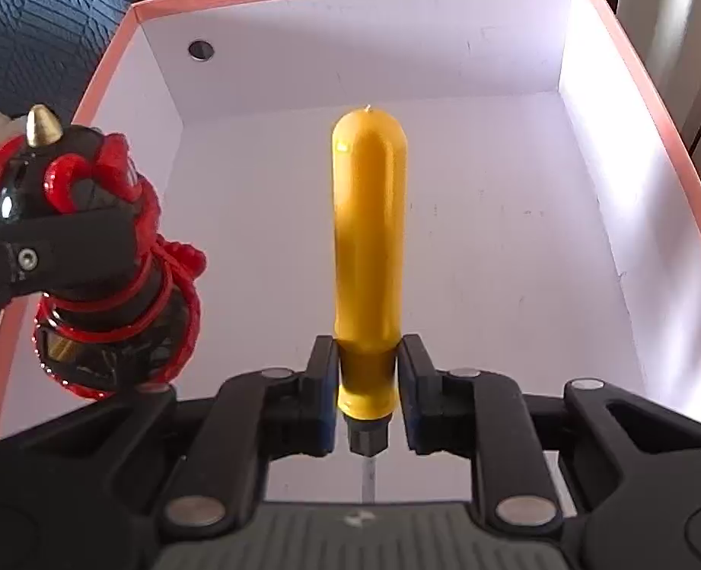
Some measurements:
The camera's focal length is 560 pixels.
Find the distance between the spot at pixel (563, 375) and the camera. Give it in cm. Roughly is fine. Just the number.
30

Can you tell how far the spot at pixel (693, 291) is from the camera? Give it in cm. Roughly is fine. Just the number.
21

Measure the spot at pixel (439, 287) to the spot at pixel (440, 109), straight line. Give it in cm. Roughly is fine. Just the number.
15

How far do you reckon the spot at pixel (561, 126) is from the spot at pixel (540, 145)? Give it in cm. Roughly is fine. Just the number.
3

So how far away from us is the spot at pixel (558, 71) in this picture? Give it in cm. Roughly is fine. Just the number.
38

